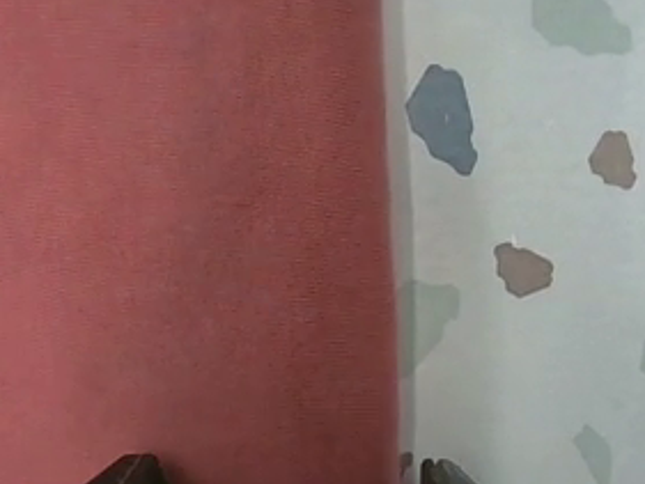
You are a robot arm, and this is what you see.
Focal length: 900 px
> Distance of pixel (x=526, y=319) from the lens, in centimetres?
Looks like 15.7 centimetres.
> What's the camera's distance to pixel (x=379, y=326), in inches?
Somewhere near 6.0 inches.
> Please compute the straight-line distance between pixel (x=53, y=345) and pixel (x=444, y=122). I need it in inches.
About 3.1 inches.
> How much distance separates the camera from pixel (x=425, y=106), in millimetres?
That's 162 millimetres.
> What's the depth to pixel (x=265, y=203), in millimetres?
Close to 152 millimetres.
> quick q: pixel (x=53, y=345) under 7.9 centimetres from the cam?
No.
